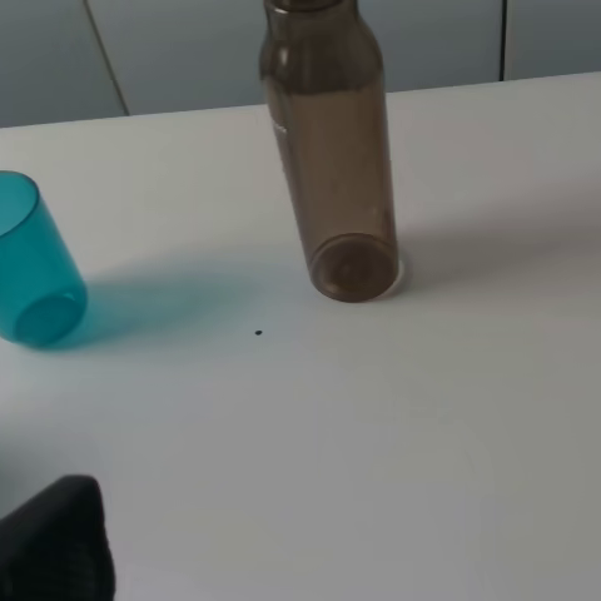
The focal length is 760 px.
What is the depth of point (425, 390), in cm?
45.7
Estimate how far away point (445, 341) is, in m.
0.481
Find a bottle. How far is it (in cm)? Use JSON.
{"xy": [321, 69], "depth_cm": 38.8}
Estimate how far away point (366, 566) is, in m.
0.386
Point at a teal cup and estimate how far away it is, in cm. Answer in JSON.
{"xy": [29, 291], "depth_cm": 46.6}
